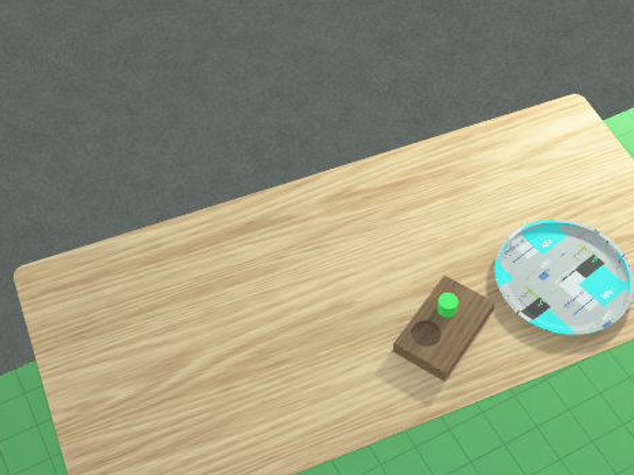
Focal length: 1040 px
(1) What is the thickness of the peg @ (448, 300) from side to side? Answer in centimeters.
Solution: 1.8cm
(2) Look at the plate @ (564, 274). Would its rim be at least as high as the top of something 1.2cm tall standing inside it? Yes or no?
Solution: no
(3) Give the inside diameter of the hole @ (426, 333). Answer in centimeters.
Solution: 2.8cm
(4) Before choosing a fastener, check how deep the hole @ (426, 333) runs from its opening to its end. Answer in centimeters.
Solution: 0.6cm
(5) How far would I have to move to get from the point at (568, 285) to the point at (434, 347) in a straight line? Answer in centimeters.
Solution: 16.0cm
